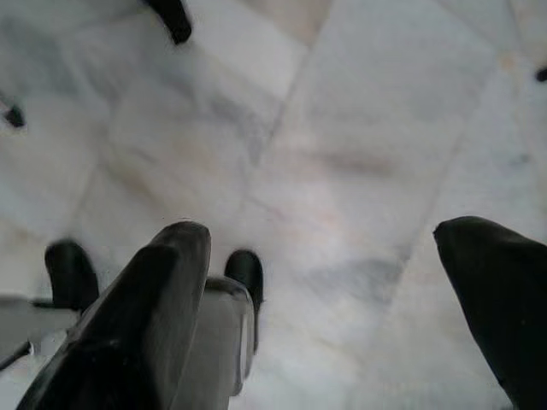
- What's the distance from my viewpoint to the floor seen at (342, 171)?
- 0.647 m
- Along the viewing direction, how far away is the spot at (202, 77)?
- 0.626 m
- In this image, is the spot at (342, 202) over 0.3 m away from the camera? Answer yes or no.
- yes
- Find the distance between the spot at (340, 31) and the camera.
- 0.627 m
- How far does the spot at (417, 54) lie from the point of view of this shot?
- 0.645 m
- Give me the range from the camera to the spot at (334, 175).
- 0.647 m
- What distance is there between the spot at (202, 77) and the floor seen at (342, 171)?
- 0.307 m
- Give me the depth of the spot at (333, 260).
- 0.647 m
